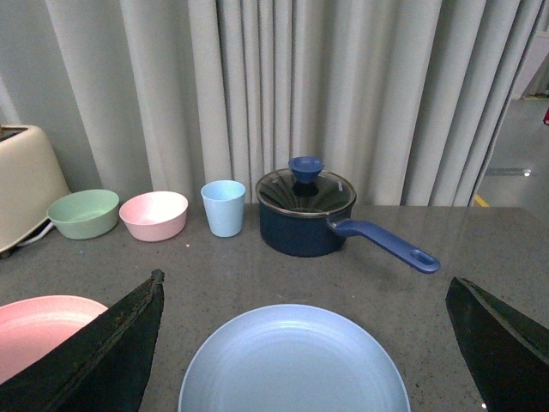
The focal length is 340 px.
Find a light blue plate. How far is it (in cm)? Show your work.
Pixel: (292, 360)
Opposite edges: (193, 357), (389, 357)
Span in pixels = 389 - 193 = 196 px
True span ~ 20.6 cm
Depth = focal length * true span / span in pixels = 340 * 20.6 / 196 = 35.7 cm
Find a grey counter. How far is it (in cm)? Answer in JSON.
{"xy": [480, 248], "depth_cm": 58.9}
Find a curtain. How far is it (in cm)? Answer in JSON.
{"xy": [256, 86], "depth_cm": 57.8}
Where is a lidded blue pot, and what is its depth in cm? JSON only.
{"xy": [304, 219], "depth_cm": 51.4}
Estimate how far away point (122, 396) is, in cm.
7.8
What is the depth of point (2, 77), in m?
0.584
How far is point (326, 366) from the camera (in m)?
0.374
